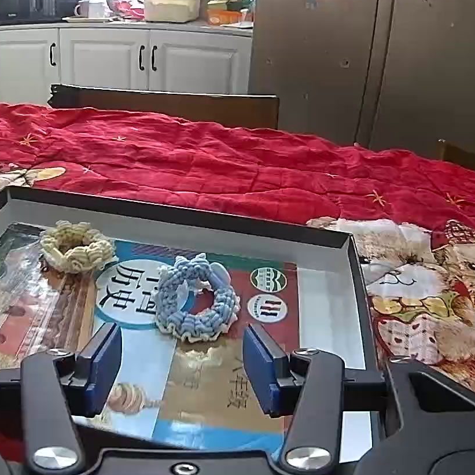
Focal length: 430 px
Looking at the picture, what's the actual width of the light blue scrunchie? No need to be exact.
Answer:
58 mm.
Which is closer: the red quilt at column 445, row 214, the light blue scrunchie?
Answer:
The light blue scrunchie.
